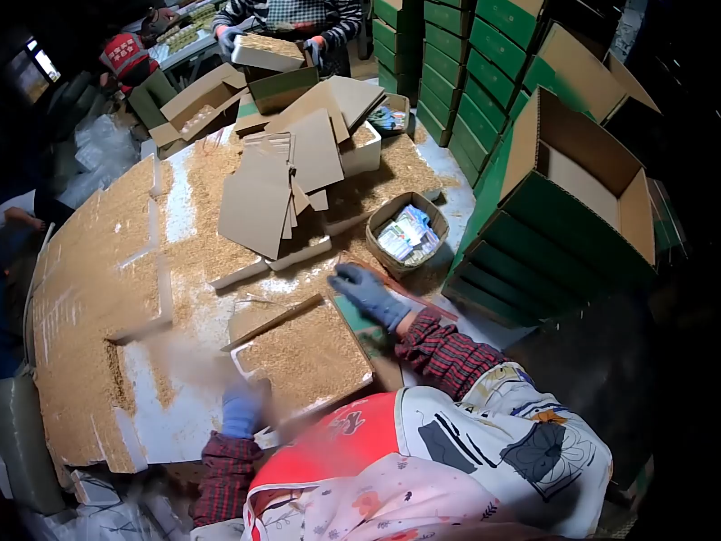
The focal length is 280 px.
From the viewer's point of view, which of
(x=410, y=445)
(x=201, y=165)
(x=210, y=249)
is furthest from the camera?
(x=201, y=165)

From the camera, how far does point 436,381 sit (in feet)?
1.384

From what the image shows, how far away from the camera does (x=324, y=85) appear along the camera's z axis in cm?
56.3

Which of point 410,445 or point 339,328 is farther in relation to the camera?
point 339,328

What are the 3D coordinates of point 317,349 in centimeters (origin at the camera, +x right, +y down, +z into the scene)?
(-8.3, 15.6, 52.4)

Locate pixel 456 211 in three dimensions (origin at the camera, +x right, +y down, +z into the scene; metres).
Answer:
(0.308, -0.185, 0.827)

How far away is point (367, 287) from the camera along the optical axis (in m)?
0.486

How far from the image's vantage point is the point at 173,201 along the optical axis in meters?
0.858

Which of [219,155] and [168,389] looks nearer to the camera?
[168,389]

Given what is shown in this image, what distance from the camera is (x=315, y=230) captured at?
72.3cm

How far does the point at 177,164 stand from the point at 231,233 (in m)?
0.582

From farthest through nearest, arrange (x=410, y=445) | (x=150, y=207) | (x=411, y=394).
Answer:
(x=150, y=207), (x=411, y=394), (x=410, y=445)

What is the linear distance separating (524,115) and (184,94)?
6.358ft

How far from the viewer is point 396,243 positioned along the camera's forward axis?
2.349 ft

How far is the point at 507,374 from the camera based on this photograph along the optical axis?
0.341 metres

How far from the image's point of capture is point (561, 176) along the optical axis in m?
0.323

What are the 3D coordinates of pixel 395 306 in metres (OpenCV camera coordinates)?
(0.061, 0.062, 0.467)

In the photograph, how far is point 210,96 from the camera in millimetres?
1355

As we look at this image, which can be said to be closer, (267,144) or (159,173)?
(267,144)

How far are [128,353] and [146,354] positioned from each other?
90 millimetres

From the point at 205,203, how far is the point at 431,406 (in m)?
0.913

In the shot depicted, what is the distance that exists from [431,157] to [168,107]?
1689 millimetres

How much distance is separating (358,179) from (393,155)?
5.51 inches
